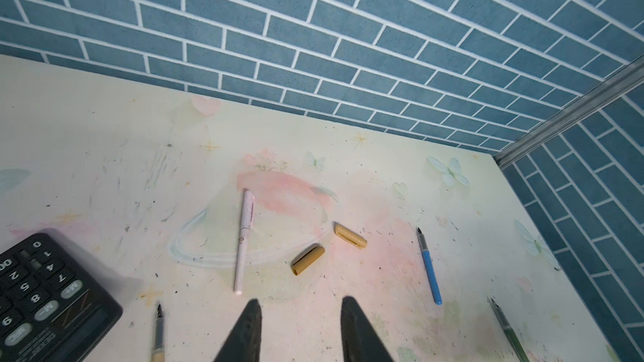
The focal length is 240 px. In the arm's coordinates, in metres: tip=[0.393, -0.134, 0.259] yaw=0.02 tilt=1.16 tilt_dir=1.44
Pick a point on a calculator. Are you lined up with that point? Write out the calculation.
Calculator: pixel (38, 312)
Where the gripper would land if lowered vertically: (222, 352)
Error right in the picture ≈ -0.178 m
Error up in the picture ≈ 0.026 m
Picture right, in the arm's axes = (cos(yaw), sin(yaw)) = (cos(0.02), sin(0.02)) = (1.000, 0.020)
Picture up, in the arm's axes = (-sin(yaw), cos(yaw)) = (-0.020, 1.000)
Move = error right · picture right + error up · picture up = -0.178 · (1.000, 0.020) + 0.026 · (-0.020, 1.000) = (-0.179, 0.022) m
Target = tip + move = (0.393, -0.134) + (-0.179, 0.022) = (0.214, -0.112) m
Distance to move = √((-0.179)² + 0.022²) = 0.180 m
Lined up (within 0.02 m)? 0.180 ≥ 0.02, so no
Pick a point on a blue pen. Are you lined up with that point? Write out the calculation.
Blue pen: pixel (422, 239)
Where the gripper would land if lowered vertically: (222, 352)
Error right in the picture ≈ 0.328 m
Error up in the picture ≈ 0.160 m
Picture right, in the arm's axes = (cos(yaw), sin(yaw)) = (cos(0.02), sin(0.02)) = (1.000, 0.020)
Picture up, in the arm's axes = (-sin(yaw), cos(yaw)) = (-0.020, 1.000)
Move = error right · picture right + error up · picture up = 0.328 · (1.000, 0.020) + 0.160 · (-0.020, 1.000) = (0.325, 0.167) m
Target = tip + move = (0.393, -0.134) + (0.325, 0.167) = (0.718, 0.033) m
Distance to move = √(0.325² + 0.167²) = 0.365 m
Lined up (within 0.02 m)? 0.365 ≥ 0.02, so no
